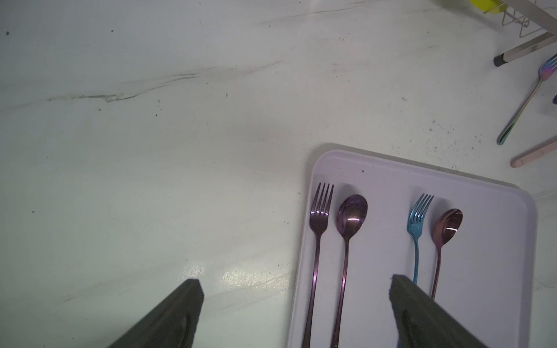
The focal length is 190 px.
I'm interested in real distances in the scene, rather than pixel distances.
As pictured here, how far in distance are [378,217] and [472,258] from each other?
6.85 inches

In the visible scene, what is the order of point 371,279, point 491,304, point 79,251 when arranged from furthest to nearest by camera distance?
1. point 491,304
2. point 371,279
3. point 79,251

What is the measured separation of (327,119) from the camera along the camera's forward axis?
25.4cm

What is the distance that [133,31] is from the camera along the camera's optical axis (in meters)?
0.210

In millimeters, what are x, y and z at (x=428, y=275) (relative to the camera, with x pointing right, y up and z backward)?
(208, -137, -278)

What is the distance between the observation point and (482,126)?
0.309 metres

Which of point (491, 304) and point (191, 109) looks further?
point (491, 304)

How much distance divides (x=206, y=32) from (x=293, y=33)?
106 millimetres

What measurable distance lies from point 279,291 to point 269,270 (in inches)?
1.12

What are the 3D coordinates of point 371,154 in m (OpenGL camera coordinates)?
(0.121, 0.024, -0.266)

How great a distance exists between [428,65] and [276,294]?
0.370 meters

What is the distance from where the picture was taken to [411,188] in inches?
10.89

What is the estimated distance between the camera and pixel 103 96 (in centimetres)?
20.3

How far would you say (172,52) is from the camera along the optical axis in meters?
0.218

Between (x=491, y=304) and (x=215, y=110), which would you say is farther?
(x=491, y=304)

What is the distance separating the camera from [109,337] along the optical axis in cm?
19.9

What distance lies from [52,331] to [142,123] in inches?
8.18

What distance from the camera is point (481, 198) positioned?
0.995 ft

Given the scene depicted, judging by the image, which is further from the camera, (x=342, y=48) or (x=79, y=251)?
(x=342, y=48)

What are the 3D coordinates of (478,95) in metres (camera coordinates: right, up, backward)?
(0.312, 0.116, -0.309)

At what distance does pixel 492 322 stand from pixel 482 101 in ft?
1.069

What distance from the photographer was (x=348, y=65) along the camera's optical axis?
263mm

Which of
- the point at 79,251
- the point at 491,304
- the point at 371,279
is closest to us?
the point at 79,251
